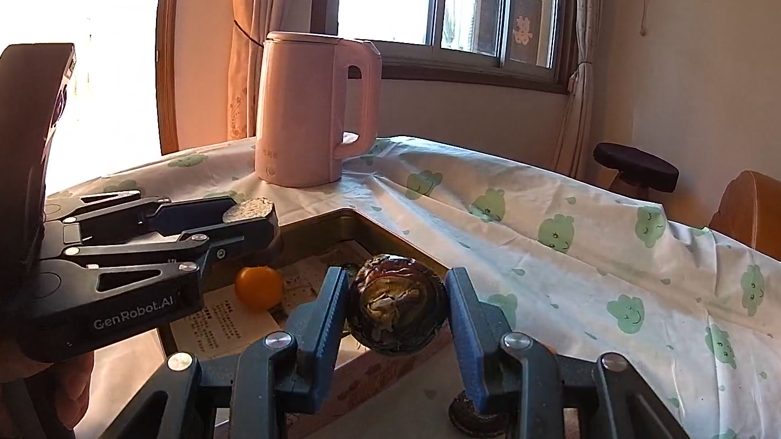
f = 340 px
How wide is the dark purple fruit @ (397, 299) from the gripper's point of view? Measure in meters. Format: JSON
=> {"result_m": 0.034}
